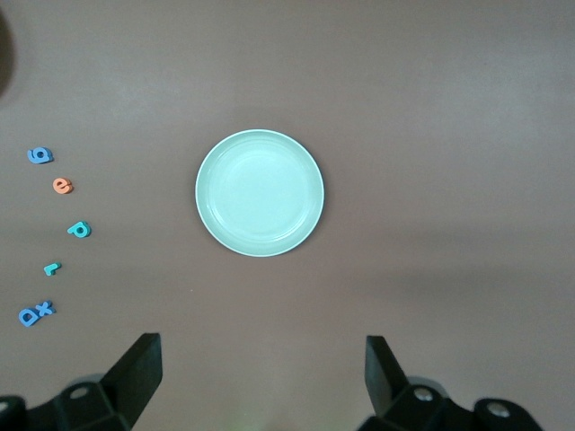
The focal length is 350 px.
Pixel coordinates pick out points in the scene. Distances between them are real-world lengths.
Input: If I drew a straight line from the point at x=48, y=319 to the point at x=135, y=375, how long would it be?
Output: about 63.7 cm
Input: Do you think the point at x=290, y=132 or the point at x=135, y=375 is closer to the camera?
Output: the point at x=135, y=375
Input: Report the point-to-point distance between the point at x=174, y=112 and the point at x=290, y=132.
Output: about 18.4 cm
